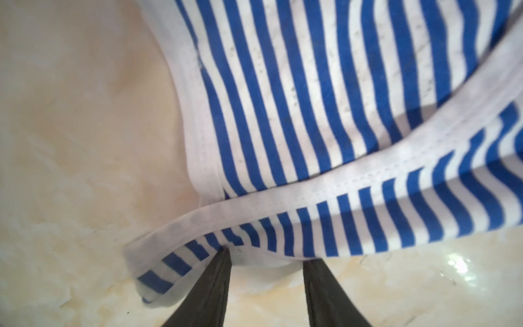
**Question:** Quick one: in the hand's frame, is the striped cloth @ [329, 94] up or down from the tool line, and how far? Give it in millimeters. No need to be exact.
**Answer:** 77 millimeters up

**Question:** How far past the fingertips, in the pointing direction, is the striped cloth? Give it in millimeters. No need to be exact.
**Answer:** around 9 millimeters

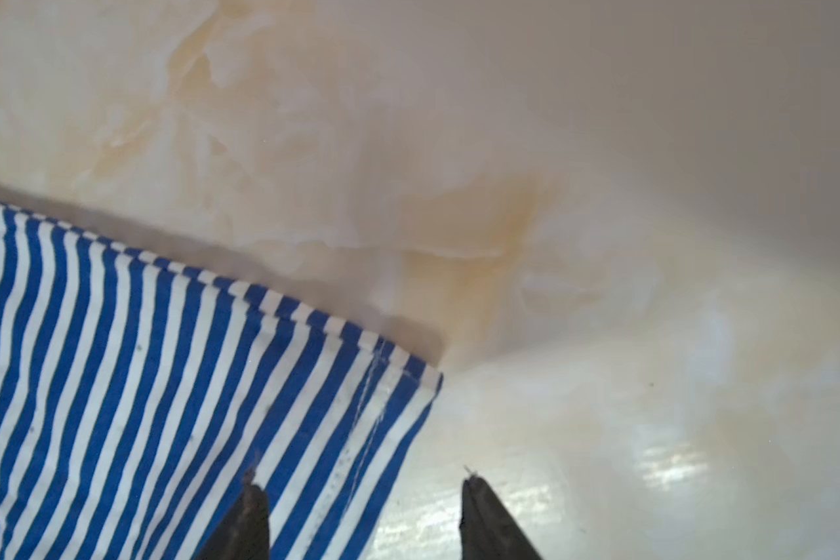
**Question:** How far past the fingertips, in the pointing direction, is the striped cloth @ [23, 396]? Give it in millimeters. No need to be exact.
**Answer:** around 51 millimeters

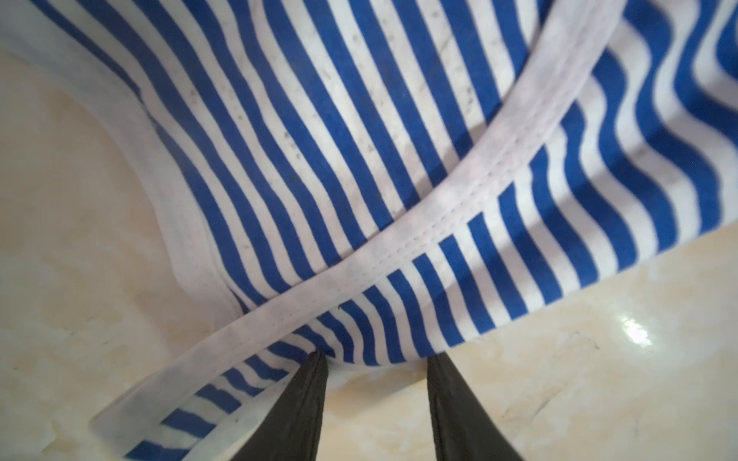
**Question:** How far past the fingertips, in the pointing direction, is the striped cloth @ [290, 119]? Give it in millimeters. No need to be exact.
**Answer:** around 11 millimeters

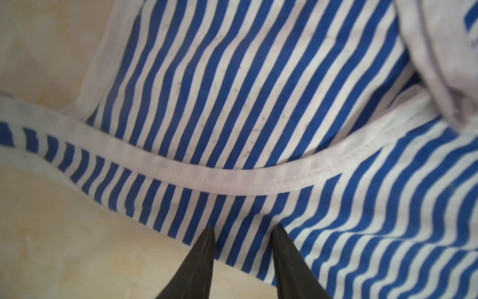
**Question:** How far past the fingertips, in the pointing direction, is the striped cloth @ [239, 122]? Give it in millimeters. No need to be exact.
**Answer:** around 17 millimeters

